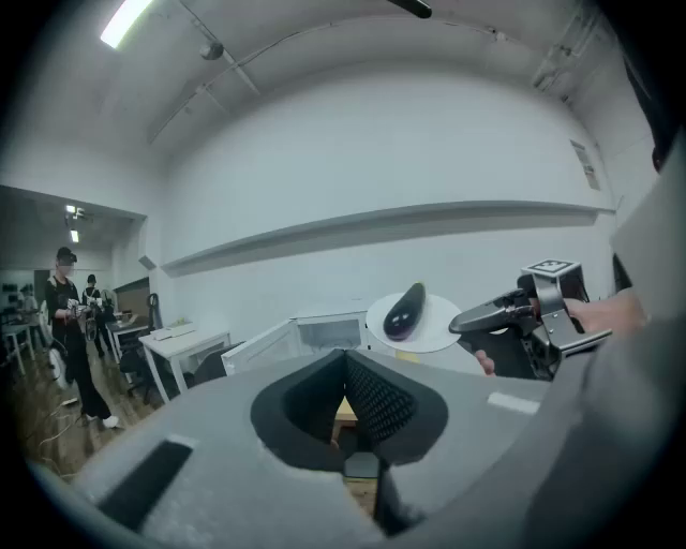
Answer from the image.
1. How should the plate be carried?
Keep it level and steady.
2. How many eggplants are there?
Just one.
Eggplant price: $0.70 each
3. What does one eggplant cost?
One eggplant costs $0.70.
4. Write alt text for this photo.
A fisheye view from a gripper shows a white-walled room with a table, people and a handheld gripper holding a plate of food.
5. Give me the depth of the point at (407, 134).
About 82.0 centimeters.
